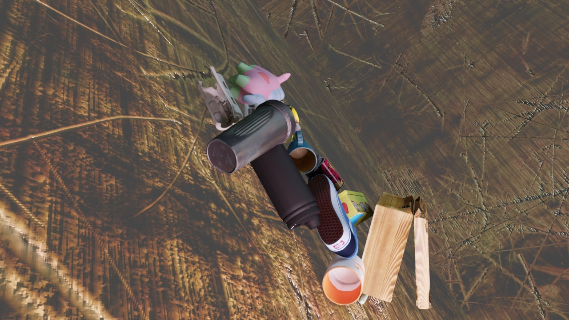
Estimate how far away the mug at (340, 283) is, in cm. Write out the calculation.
Edges: (343, 257), (343, 305)
Real span across the view ≈ 10.4 cm
Span in pixels = 305 - 257 = 48 px
Focal length ≈ 410 px
Depth = focal length · real span / span in pixels = 410 · 10.4 / 48 = 88.8 cm
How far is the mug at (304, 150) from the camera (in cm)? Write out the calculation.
Edges: (295, 132), (316, 168)
Real span across the view ≈ 12.2 cm
Span in pixels = √((316 - 295)² + (168 - 132)²) = 42 px
Depth = focal length · real span / span in pixels = 410 · 12.2 / 42 = 119.1 cm
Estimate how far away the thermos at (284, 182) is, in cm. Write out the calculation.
Edges: (266, 151), (310, 229)
Real span across the view ≈ 19.6 cm
Span in pixels = √((310 - 266)² + (229 - 151)²) = 90 px
Depth = focal length · real span / span in pixels = 410 · 19.6 / 90 = 89.3 cm
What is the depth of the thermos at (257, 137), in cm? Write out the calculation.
Edges: (209, 162), (293, 112)
Real span across the view ≈ 19.3 cm
Span in pixels = √((293 - 209)² + (162 - 112)²) = 98 px
Depth = focal length · real span / span in pixels = 410 · 19.3 / 98 = 80.7 cm
